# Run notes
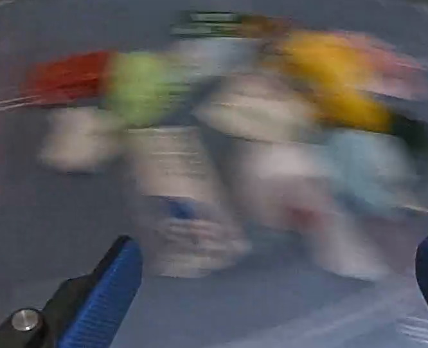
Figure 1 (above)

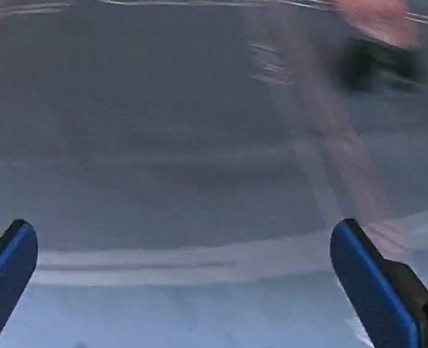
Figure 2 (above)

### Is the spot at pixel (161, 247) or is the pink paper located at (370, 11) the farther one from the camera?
the pink paper located at (370, 11)

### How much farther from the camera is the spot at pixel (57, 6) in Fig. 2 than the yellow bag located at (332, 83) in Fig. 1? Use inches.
2.3 in

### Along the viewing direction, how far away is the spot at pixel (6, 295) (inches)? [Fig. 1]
9.6 in

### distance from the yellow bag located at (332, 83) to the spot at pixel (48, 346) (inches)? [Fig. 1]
11.9 in

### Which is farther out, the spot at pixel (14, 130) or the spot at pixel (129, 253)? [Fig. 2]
the spot at pixel (14, 130)

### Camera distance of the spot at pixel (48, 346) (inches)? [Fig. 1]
2.9 in

